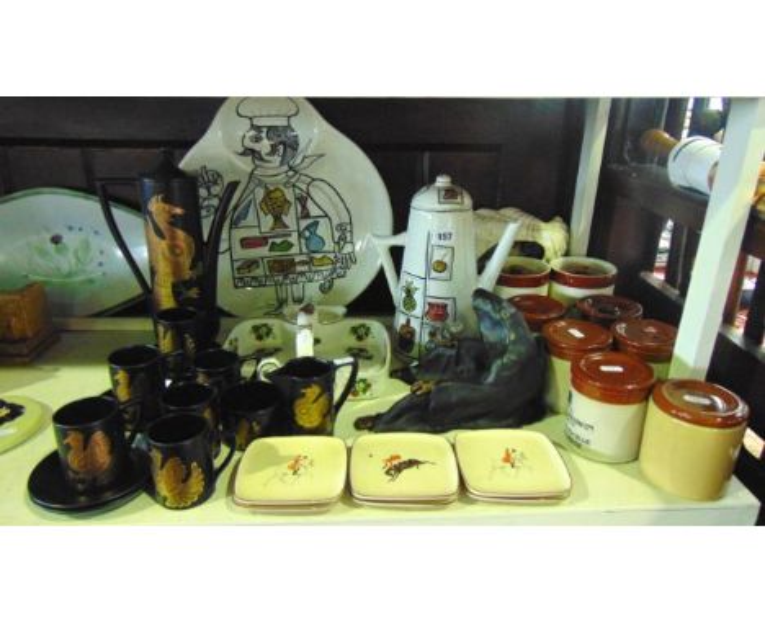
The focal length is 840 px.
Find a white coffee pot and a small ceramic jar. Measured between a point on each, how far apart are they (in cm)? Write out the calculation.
White coffee pot: at (438, 267), depth ≈ 104.6 cm
Small ceramic jar: at (692, 438), depth ≈ 85.6 cm
Offset in the image plane ≈ 30.6 cm
Depth offset = 104.6 − 85.6 = 19.0 cm
Total distance = √(offset in the image plane² + depth offset²) = √(30.6² + 19.0²) = 36.0 cm
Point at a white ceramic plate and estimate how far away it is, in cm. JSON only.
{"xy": [288, 206], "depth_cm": 119.5}
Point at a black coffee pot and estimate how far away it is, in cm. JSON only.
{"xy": [175, 242], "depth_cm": 103.5}
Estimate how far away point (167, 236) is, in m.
1.029
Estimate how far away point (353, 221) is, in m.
1.206
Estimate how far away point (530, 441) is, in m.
0.954
